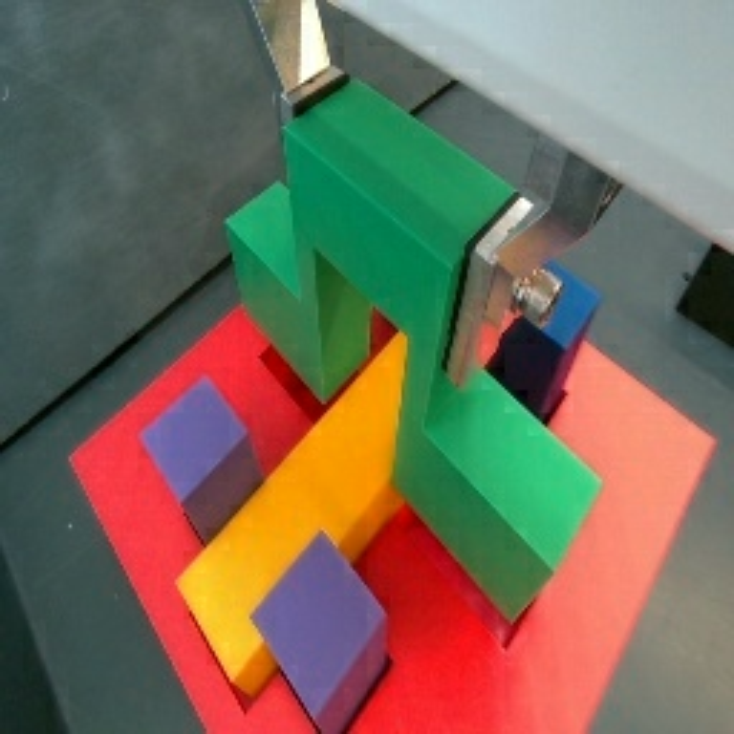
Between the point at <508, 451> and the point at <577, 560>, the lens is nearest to the point at <508, 451>.
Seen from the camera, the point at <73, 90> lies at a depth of 31 centimeters.
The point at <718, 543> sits 25 centimeters from the camera.
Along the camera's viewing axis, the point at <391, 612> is 19 centimeters out.
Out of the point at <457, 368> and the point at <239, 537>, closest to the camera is the point at <457, 368>.
